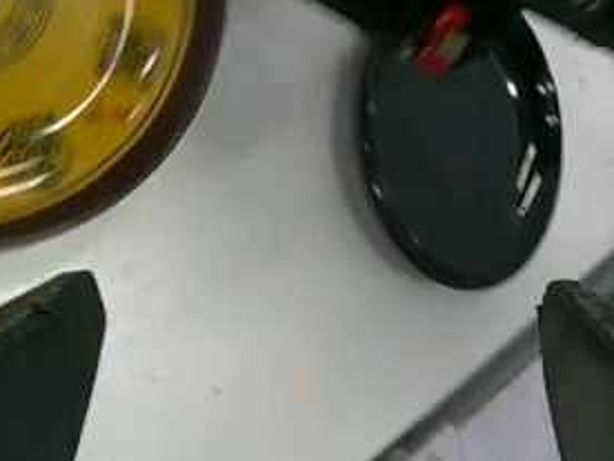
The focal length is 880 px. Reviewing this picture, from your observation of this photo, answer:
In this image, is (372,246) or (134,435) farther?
(372,246)

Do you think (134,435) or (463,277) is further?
(463,277)

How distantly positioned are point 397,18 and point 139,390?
0.520 feet

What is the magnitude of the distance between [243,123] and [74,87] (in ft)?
0.29

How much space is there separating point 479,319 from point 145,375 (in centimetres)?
19.2

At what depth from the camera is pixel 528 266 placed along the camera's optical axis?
473 mm

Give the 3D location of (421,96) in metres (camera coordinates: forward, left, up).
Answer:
(0.405, -0.054, 0.063)

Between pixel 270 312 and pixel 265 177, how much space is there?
0.178 feet

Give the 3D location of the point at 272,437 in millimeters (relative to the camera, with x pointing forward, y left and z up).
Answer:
(354, 13, -83)

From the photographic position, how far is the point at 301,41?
0.36m

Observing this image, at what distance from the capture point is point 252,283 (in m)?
0.35

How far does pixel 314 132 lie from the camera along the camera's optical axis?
1.212 ft

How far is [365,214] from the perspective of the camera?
38.9 centimetres

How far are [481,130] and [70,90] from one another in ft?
0.75

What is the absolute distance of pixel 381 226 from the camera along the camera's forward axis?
0.40 m

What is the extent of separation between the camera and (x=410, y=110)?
1.313ft

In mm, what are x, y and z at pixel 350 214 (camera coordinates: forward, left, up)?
(383, -19, 7)

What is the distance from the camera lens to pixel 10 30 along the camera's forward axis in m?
0.26

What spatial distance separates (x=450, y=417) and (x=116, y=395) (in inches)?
7.19

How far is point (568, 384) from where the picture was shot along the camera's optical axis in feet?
0.42
